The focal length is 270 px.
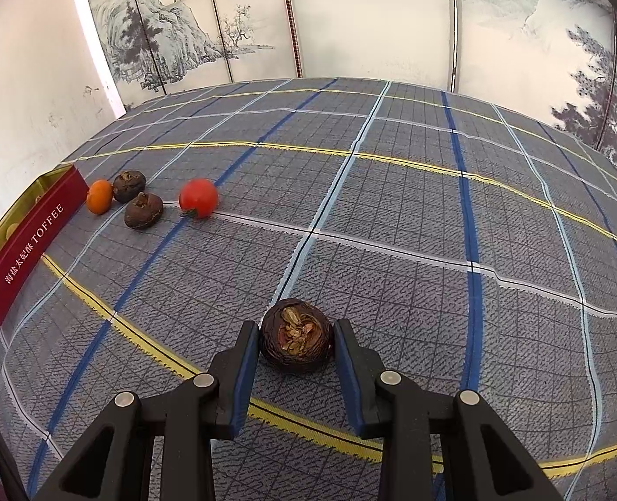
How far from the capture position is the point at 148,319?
0.140m

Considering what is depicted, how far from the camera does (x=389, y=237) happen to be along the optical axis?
0.547ft

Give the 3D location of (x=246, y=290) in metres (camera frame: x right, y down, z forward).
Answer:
(-0.035, 0.023, 0.149)

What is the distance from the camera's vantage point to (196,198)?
7.23 inches

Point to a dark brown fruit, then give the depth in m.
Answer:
(297, 335), 0.102 m

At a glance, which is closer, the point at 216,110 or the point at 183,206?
the point at 183,206

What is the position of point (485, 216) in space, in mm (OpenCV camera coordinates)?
(134, -27, 172)

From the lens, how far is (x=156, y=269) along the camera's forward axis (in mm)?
167

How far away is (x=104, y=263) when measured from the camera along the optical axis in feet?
0.583

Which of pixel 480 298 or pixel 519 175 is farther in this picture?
pixel 519 175

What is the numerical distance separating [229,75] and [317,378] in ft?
4.366

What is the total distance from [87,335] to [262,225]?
0.151m

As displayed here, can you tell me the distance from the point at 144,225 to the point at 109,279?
0.055m

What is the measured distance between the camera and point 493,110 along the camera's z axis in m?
0.342

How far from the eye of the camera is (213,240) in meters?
0.180

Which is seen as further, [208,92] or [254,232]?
[208,92]

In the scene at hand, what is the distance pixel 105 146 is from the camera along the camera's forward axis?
413 millimetres

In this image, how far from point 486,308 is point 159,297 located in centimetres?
19.5
